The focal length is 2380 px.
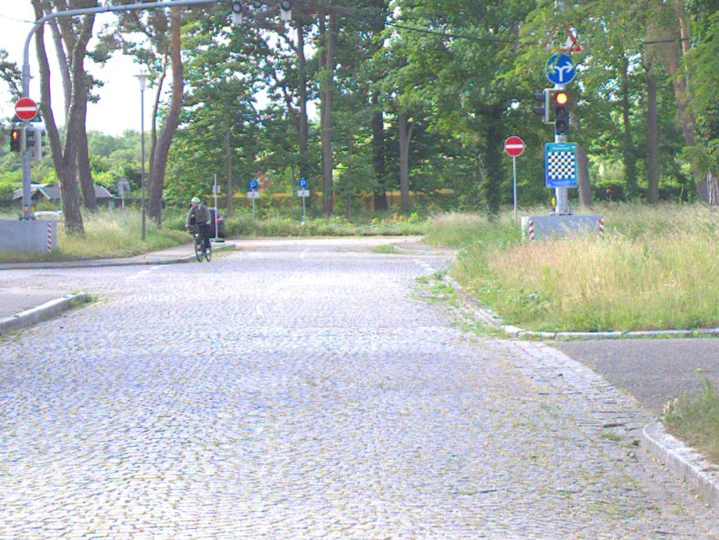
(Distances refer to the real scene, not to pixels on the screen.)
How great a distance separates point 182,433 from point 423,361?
22.0ft

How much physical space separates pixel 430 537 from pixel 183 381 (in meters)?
8.89

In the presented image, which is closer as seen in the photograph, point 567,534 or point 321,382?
point 567,534

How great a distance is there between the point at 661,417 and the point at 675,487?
13.2ft

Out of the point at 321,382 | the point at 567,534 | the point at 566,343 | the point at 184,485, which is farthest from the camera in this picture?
the point at 566,343

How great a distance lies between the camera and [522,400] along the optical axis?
60.0ft

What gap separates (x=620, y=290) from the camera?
27.5m

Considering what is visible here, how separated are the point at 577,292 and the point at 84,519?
59.1 feet

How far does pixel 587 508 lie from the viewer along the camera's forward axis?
11820 mm

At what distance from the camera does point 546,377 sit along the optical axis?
20.5 meters

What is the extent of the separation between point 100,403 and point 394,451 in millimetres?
3936

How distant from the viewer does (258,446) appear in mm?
14466

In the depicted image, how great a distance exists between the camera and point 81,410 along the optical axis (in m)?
17.1

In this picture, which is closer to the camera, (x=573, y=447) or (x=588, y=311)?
(x=573, y=447)

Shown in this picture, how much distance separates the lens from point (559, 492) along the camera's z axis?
12.4 metres

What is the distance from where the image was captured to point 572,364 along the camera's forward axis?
866 inches

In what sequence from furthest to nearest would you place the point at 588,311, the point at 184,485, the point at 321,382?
1. the point at 588,311
2. the point at 321,382
3. the point at 184,485

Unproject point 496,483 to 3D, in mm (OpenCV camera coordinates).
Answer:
(739, 1141, 12799)

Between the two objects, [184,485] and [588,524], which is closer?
[588,524]

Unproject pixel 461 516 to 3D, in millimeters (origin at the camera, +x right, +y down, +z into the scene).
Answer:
(487, 1169, 11380)

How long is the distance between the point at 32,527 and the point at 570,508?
8.86 feet

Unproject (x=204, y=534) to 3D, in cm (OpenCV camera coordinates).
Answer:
(-71, 120, 1084)

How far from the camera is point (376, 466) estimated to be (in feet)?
44.4
